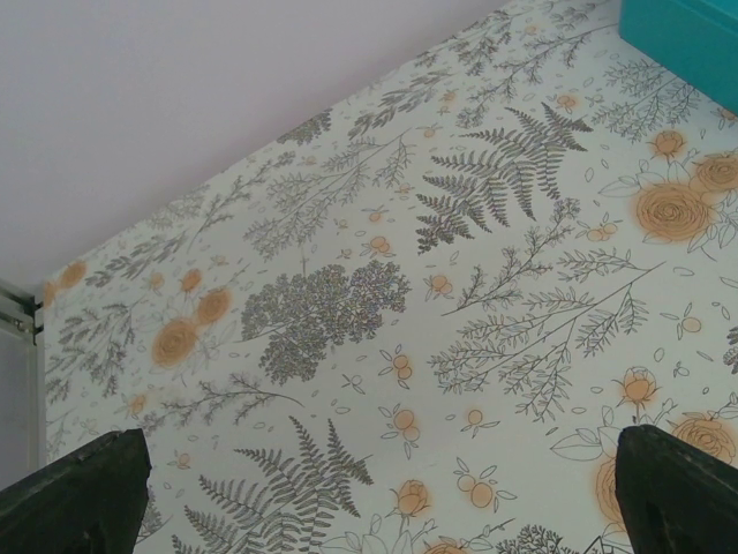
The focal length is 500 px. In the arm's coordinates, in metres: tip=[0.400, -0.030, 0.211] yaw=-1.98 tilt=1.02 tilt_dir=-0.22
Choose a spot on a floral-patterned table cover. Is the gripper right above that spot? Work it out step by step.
Floral-patterned table cover: pixel (521, 262)
Spot straight below the gripper: (497, 537)
Offset right in the image ~ 0.037 m
Offset up in the image ~ 0.161 m
Image right, in the arm's axes = (cos(yaw), sin(yaw)) = (cos(-1.98), sin(-1.98)) = (-0.398, -0.917)
Image up, in the arm's axes = (-sin(yaw), cos(yaw)) = (0.917, -0.398)
Move = offset right * image right + offset up * image up = 0.037 * (-0.398, -0.917) + 0.161 * (0.917, -0.398) = (0.133, -0.098) m
Goal = tip + move = (0.400, -0.030) + (0.133, -0.098) = (0.533, -0.128) m
Length of the move = sqrt(0.133**2 + (-0.098)**2) = 0.165 m
Lined up (within 0.02 m)? 0.165 >= 0.02, so no
